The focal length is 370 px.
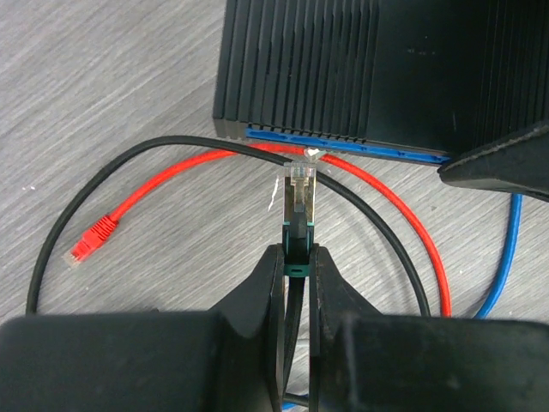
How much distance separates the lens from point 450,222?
0.26 meters

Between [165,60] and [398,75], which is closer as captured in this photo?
[398,75]

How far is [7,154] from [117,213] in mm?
93

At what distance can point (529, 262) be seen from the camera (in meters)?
0.26

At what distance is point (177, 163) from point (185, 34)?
3.49 inches

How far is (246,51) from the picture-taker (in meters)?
0.12

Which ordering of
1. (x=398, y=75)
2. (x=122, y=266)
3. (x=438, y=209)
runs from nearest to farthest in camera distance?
(x=398, y=75)
(x=438, y=209)
(x=122, y=266)

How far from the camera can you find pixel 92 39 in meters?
0.27

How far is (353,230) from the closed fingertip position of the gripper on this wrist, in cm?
12.5

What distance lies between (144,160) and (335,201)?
0.459ft

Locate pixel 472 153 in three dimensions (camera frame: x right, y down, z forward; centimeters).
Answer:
(6.4, -1.7, 11.5)

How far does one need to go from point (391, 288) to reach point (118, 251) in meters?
0.20

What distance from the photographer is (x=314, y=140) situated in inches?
4.84

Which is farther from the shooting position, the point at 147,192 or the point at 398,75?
the point at 147,192

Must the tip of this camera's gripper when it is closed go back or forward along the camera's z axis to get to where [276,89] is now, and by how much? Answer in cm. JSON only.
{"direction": "back", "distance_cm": 3.0}

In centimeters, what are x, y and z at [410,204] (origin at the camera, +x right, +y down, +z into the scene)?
(9.7, -0.1, 25.8)

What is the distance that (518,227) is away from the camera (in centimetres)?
25.3

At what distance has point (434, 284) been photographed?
26.2cm

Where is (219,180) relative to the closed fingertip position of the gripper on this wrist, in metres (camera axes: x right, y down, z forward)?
(-0.047, -0.037, 0.120)

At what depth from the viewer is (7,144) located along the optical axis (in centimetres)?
28.0

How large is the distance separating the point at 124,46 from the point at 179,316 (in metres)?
0.28

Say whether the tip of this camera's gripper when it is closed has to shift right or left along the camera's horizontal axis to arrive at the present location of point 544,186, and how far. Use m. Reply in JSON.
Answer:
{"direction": "right", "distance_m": 0.056}

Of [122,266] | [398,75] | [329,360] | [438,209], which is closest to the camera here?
[329,360]

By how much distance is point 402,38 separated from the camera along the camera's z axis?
0.395 feet

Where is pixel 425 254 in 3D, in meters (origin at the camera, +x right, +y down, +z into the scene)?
(0.109, 0.035, 0.261)

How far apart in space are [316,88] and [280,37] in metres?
0.02
